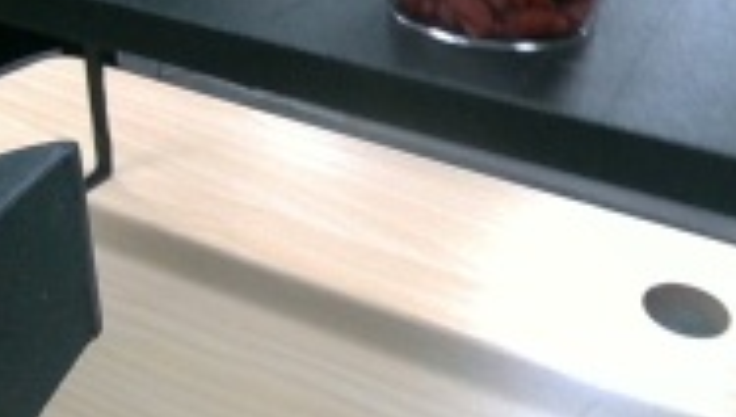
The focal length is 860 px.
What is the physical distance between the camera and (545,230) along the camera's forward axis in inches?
22.17

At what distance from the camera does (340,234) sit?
0.549 meters

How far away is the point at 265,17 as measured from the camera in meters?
0.255

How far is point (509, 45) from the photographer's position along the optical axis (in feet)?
0.793

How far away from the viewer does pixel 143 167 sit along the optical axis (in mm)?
603

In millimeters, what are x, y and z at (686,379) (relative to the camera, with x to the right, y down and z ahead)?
(168, 90, 453)

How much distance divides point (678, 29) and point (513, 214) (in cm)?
31.1

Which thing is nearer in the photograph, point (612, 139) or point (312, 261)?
point (612, 139)

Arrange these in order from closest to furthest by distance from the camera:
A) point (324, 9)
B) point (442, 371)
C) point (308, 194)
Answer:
point (324, 9), point (442, 371), point (308, 194)

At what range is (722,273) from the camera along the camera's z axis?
53.4cm

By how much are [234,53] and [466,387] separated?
25.4 centimetres

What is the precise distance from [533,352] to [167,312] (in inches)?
7.79

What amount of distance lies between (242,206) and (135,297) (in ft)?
0.343

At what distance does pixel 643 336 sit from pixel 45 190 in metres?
0.444

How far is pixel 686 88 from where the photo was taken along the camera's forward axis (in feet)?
0.751

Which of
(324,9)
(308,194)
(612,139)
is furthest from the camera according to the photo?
(308,194)

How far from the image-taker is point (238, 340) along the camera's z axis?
0.463 meters

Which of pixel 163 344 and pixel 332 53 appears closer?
pixel 332 53

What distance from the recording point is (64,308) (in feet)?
0.296

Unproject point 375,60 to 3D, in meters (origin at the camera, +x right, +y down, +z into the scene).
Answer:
(0.002, -0.040, 0.232)

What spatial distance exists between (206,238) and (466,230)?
0.537 feet

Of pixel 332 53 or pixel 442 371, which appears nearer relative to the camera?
pixel 332 53

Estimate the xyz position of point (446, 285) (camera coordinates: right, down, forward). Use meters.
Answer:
(0.047, 0.044, 0.511)
